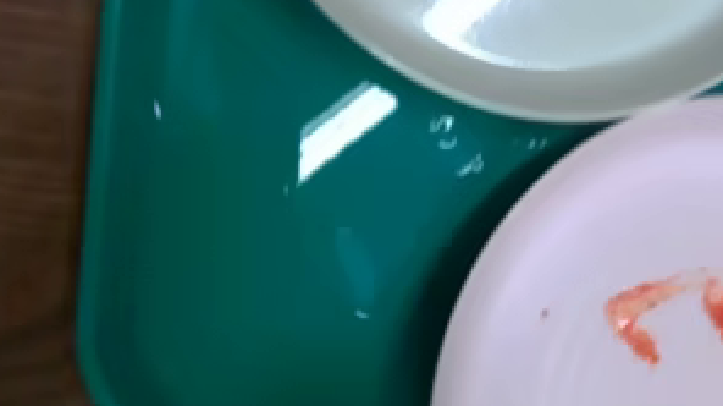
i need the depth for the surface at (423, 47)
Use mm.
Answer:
217
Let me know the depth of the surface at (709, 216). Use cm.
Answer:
23
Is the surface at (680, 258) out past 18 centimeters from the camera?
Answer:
Yep.
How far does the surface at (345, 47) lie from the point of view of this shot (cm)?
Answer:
22
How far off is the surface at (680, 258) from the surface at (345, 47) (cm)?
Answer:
12
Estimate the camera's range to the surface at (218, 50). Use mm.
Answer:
218
